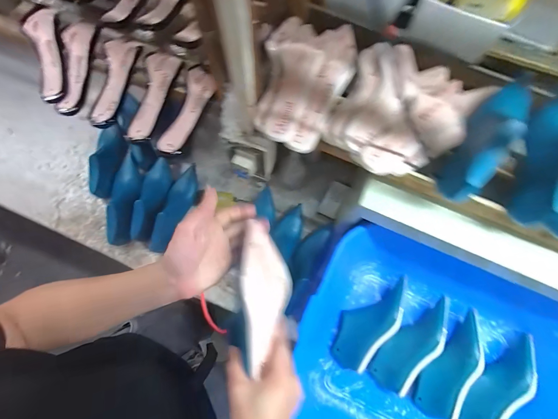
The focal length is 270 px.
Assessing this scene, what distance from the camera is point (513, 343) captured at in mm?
635

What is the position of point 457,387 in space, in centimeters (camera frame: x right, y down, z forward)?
(38.8, 38.8, 59.1)

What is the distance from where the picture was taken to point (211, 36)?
37.1 centimetres

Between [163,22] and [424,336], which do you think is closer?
[163,22]

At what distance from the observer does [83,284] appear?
0.37 meters

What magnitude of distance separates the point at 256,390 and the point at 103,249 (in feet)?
1.99

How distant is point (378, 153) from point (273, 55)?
0.24 meters

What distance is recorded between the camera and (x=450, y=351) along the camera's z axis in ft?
2.05

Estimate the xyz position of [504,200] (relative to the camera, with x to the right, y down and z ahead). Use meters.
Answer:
(0.364, -0.015, 0.438)

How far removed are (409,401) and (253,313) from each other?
53.1 centimetres

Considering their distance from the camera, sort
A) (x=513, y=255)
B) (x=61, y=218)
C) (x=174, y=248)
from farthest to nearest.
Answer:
(x=61, y=218) > (x=513, y=255) > (x=174, y=248)

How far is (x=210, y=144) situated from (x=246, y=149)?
343mm

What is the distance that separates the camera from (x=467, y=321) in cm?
64.3

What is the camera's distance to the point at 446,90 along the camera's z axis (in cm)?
46.2

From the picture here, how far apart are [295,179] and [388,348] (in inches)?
18.74

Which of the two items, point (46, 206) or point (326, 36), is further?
point (46, 206)

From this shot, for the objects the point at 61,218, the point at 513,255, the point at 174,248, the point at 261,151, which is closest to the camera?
the point at 174,248

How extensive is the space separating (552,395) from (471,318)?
0.20 meters

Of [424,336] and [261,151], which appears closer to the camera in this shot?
[261,151]

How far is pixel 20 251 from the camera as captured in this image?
1.33 meters

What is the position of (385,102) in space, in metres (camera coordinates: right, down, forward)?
(0.164, -0.165, 0.417)

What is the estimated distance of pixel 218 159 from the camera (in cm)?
78.8

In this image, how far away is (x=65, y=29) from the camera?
0.51 meters
